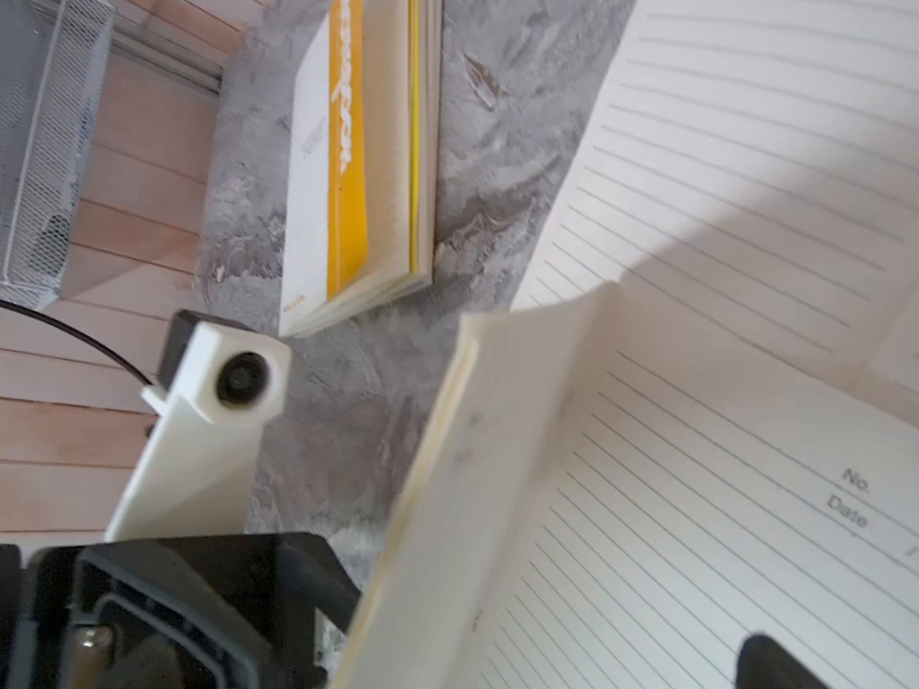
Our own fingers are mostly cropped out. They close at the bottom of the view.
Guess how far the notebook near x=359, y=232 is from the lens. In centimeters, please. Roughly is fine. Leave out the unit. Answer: 32
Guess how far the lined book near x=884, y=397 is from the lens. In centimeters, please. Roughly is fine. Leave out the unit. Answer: 16
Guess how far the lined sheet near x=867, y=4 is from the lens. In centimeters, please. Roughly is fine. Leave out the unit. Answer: 18
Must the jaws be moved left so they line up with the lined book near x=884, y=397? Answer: no
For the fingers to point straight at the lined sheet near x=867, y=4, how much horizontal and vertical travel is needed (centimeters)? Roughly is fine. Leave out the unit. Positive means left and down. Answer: (-13, -10)
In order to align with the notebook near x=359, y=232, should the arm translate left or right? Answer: left
